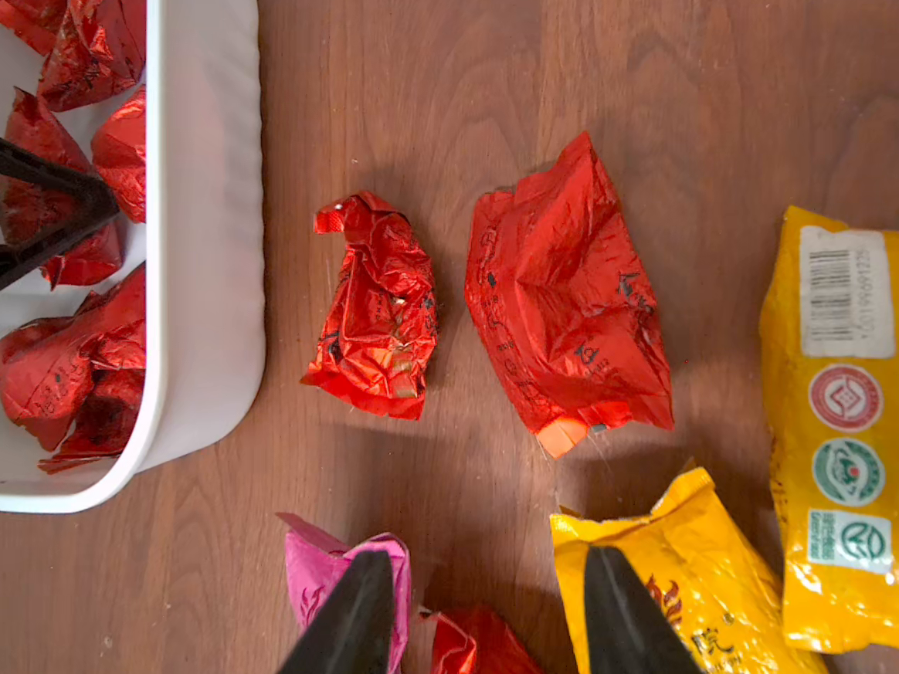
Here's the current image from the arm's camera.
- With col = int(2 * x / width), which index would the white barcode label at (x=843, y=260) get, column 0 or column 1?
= column 1
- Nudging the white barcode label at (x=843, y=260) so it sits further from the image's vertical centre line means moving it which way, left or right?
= right
